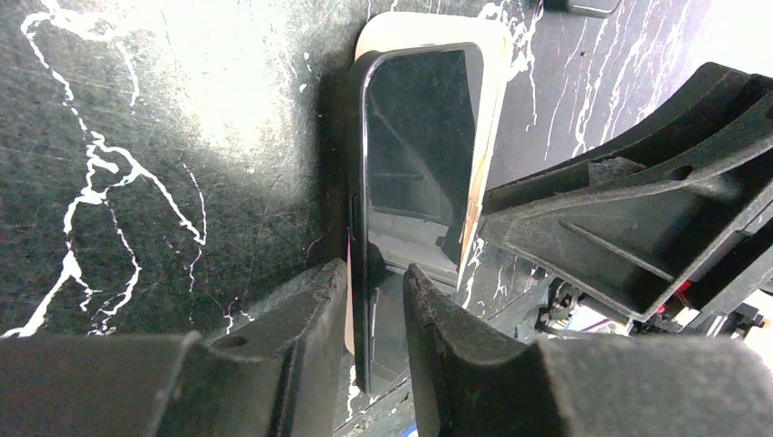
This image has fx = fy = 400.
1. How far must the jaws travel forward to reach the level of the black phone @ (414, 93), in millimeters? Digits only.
31
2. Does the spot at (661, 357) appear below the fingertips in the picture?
yes
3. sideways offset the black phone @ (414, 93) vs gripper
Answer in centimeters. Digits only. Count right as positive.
1.4
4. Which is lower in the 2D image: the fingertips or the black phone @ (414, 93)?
the fingertips
